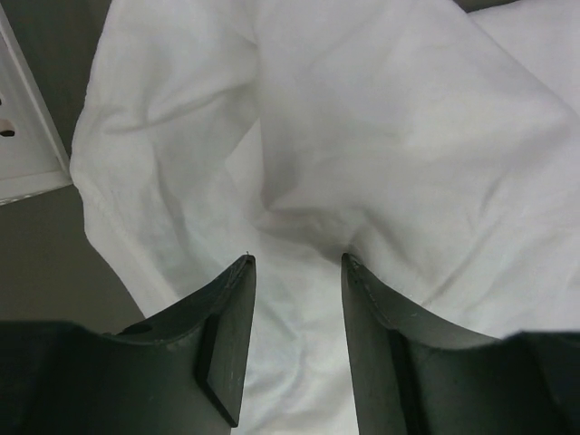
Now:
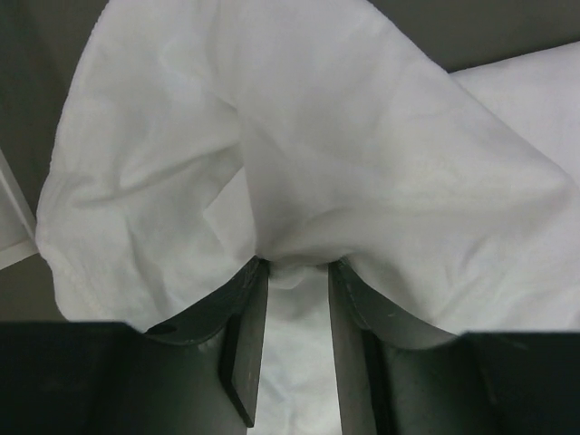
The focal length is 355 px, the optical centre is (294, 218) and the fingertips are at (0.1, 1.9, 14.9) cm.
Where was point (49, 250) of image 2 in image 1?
[81, 178]
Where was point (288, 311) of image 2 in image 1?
[297, 252]
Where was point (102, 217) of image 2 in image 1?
[132, 146]
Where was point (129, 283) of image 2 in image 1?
[154, 211]
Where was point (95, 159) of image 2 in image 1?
[126, 92]
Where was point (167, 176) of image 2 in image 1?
[193, 107]
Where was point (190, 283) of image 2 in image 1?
[208, 218]
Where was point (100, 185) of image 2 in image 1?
[130, 115]
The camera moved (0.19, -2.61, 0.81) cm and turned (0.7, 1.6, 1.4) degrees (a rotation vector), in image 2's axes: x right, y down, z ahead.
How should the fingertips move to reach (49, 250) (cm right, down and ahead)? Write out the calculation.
Match in image 1: (81, 178)
Lens distortion: small
Corrected for the turn = (81, 178) rotated by (-0.7, -1.6, -1.4) degrees = (67, 187)
Shift in y = 187 - 250 = -63 px
Pixels from centre = 187 - 218 = -31 px
Depth = (focal length * move down - pixels from centre * move ahead) / shift = (355 * (-2.61) - (-31) * 0.81) / (-63) = (-926.55 - (-25.11)) / (-63) = -901.44 / (-63) = 14.3 cm
Right of the camera = (x - centre x) * depth / focal length = (49 - 294) * 14.3 / 355 = -9.9 cm
Down from the camera = (y - centre y) * depth / focal length = (250 - 218) * 14.3 / 355 = 1.3 cm
Offset = (right, down, depth) - fingertips = (-9.9, 1.3, 14.3) - (0.1, 1.9, 14.9) = (-10.0, -0.6, -0.6) cm
Between the fingers? no
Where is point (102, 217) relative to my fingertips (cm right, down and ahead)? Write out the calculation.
Match in image 1: (132, 146)
Lens distortion: small
Corrected for the turn = (132, 146) rotated by (-0.7, -1.6, -1.4) degrees = (119, 154)
Shift in y = 154 - 217 = -63 px
Pixels from centre = 154 - 218 = -64 px
Depth = (focal length * move down - pixels from centre * move ahead) / shift = (355 * (-2.61) - (-64) * 0.81) / (-63) = (-926.55 - (-51.84)) / (-63) = -874.71 / (-63) = 13.9 cm
Right of the camera = (x - centre x) * depth / focal length = (102 - 294) * 13.9 / 355 = -7.5 cm
Down from the camera = (y - centre y) * depth / focal length = (217 - 218) * 13.9 / 355 = 0.0 cm
Offset = (right, down, depth) - fingertips = (-7.5, 0.0, 13.9) - (0.1, 1.9, 14.9) = (-7.6, -1.9, -1.0) cm
Between the fingers? no
